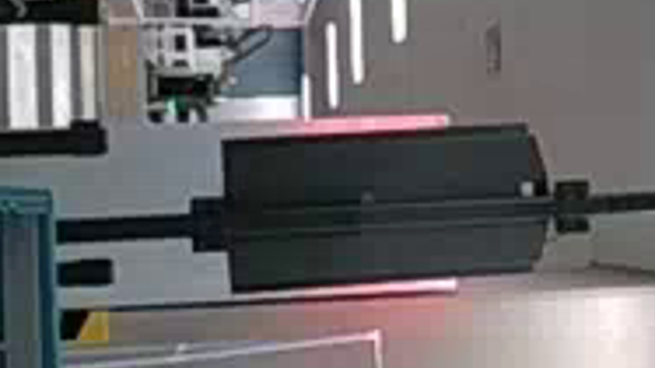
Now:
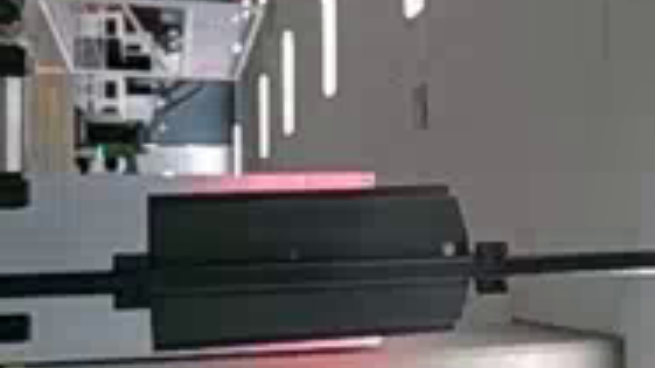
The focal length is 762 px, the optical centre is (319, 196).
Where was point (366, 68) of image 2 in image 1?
[436, 11]
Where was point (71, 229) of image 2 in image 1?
[149, 175]
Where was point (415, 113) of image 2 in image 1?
[487, 56]
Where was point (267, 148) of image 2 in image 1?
[337, 97]
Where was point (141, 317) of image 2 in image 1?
[219, 260]
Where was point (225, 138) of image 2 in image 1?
[294, 88]
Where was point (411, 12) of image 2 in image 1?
out of view
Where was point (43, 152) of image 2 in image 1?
[117, 106]
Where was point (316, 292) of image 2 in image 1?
[392, 234]
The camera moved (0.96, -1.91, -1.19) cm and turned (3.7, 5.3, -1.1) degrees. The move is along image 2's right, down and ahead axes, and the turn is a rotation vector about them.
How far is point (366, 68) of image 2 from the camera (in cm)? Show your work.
In image 1: (436, 11)
Lens distortion: small
Without the rotation = (436, 11) rotated by (-3.7, -5.3, 1.1) degrees = (367, 66)
Shift in y = 66 − 68 = -2 px, too small to triangulate
Depth by eye ≈ 553.3 cm
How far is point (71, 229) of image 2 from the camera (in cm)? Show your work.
In image 1: (149, 175)
Lens distortion: small
Without the rotation = (149, 175) rotated by (-3.7, -5.3, 1.1) degrees = (73, 220)
Shift in y = 220 − 229 = -9 px, too small to triangulate
Depth by eye ≈ 234.7 cm
